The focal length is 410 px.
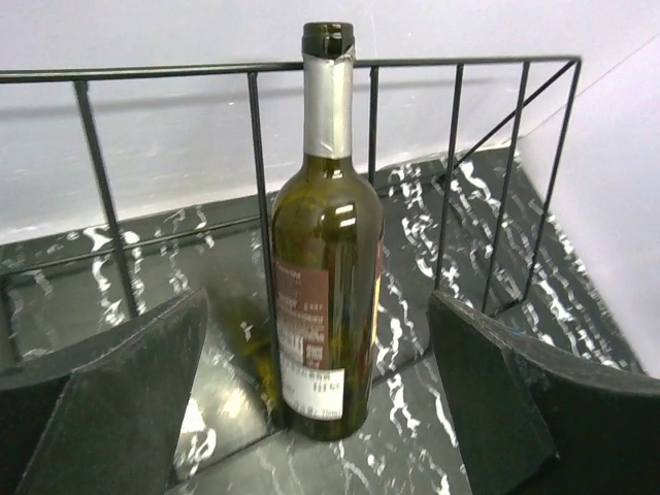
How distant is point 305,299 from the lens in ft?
0.825

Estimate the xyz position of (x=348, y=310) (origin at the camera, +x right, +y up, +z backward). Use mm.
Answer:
(16, -38, -256)

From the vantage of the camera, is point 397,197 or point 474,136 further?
point 474,136

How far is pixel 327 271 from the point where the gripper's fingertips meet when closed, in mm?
93

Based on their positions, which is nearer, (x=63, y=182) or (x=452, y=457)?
(x=63, y=182)

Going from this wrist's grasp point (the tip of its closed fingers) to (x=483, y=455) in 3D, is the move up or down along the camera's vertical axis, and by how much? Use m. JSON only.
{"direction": "down", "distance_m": 0.038}

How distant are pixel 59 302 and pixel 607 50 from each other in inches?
25.58

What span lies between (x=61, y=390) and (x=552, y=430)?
92 millimetres

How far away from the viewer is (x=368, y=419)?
381 millimetres

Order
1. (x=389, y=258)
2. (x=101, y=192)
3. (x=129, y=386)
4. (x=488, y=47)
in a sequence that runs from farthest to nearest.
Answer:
1. (x=389, y=258)
2. (x=488, y=47)
3. (x=101, y=192)
4. (x=129, y=386)

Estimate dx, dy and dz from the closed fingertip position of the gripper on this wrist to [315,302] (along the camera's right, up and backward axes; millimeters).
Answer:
(-3, -14, -102)

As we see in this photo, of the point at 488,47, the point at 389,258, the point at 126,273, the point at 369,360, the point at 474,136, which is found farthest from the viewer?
the point at 474,136

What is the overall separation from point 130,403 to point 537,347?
3.67 inches

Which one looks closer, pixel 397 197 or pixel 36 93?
pixel 36 93

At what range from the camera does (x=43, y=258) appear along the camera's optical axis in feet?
1.078

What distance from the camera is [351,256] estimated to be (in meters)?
0.241

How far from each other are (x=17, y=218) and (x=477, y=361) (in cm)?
35.3

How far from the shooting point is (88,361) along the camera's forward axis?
0.276 ft

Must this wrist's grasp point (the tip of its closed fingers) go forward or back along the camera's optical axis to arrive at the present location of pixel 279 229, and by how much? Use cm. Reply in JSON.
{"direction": "forward", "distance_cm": 9.5}

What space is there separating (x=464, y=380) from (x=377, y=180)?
0.406 meters

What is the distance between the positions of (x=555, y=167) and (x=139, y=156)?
0.407 metres

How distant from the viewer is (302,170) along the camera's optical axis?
0.805 feet

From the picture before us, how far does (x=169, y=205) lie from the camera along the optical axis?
38.5cm

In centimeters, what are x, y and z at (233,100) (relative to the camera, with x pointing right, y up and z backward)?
(-6.7, 11.3, -30.3)

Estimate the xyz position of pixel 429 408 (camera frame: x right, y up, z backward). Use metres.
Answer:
(0.109, -0.161, -0.409)

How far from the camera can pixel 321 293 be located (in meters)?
0.248

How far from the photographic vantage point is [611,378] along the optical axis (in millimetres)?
74
